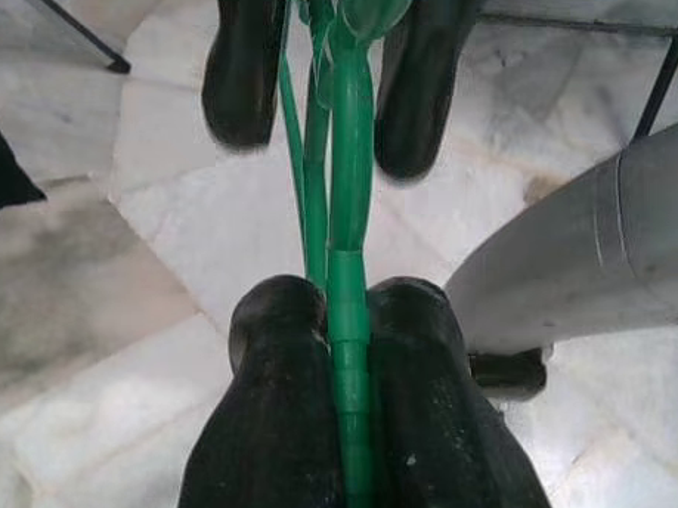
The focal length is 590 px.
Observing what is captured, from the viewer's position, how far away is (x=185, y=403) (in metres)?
0.72

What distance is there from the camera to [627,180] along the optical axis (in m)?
0.27

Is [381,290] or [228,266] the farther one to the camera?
[228,266]

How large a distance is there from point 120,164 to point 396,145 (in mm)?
825

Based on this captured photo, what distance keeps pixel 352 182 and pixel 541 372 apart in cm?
36.1

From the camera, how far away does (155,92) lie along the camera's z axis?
92.0 centimetres

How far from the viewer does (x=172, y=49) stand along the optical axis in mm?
959

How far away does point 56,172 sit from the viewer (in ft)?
2.77

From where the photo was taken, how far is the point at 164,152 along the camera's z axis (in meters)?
0.88

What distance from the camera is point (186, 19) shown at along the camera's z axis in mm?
990

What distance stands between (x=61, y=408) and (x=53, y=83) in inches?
20.20

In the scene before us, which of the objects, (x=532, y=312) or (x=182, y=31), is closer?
(x=532, y=312)

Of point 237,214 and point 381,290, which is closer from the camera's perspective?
point 381,290

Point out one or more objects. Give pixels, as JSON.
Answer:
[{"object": "green hanger", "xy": [346, 375]}]

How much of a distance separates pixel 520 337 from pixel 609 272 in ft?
0.31

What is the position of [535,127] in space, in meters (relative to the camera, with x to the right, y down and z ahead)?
(0.305, -0.196, 0.966)

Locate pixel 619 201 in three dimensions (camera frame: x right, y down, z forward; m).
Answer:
(0.121, -0.022, 0.268)

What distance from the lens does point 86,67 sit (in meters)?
0.93
